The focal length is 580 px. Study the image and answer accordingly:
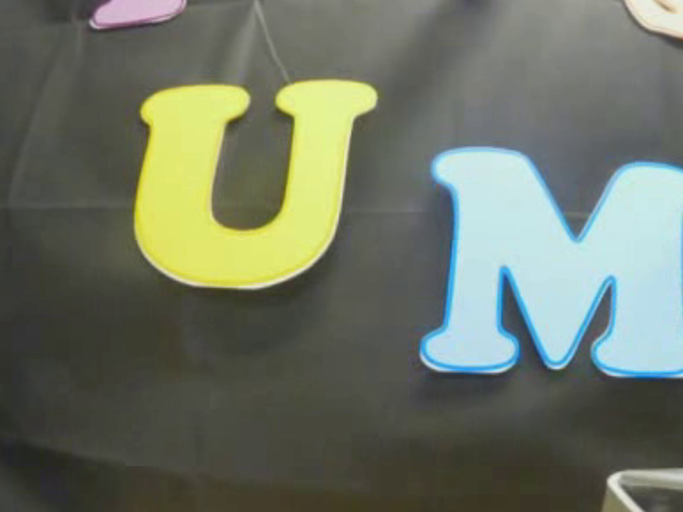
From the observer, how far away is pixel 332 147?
30.58 inches

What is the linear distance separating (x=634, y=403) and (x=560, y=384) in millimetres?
112

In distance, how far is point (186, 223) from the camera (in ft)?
2.570

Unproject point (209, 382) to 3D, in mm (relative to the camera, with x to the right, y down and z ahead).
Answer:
(-187, 192, 749)

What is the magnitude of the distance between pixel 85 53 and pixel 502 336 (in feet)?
2.874

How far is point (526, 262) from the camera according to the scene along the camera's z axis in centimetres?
70.0

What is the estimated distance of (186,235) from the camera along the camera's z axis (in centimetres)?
78.0

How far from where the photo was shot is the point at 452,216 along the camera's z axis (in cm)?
73.9

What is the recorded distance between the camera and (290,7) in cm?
83.9

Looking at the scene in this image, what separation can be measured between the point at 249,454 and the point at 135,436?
0.599 feet

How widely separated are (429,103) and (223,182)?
31.7cm

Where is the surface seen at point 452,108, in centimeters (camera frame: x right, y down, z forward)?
(15.0, -24.0, 76.5)

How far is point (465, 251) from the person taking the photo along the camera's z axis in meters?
0.715

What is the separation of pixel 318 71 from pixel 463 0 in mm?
261

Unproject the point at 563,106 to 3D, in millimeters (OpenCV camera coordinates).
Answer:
(310, -254, 746)

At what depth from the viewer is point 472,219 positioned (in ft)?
2.364

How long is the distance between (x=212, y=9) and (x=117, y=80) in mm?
203

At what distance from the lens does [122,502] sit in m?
0.747
